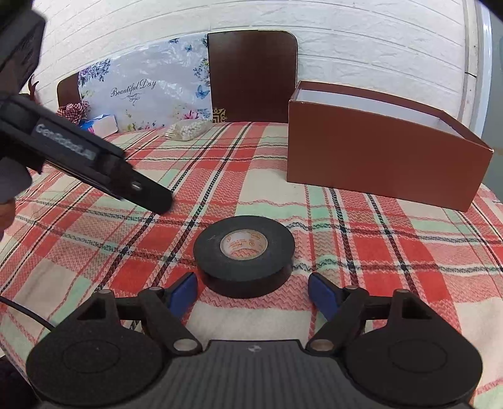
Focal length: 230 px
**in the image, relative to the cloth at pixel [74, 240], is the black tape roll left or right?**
right

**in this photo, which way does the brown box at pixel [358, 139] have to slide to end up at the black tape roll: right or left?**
left

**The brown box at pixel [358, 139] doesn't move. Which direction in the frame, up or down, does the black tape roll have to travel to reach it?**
up

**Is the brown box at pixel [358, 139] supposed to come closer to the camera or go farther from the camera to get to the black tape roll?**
closer

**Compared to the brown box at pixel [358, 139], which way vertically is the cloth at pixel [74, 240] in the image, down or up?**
down

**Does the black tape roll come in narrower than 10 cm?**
yes

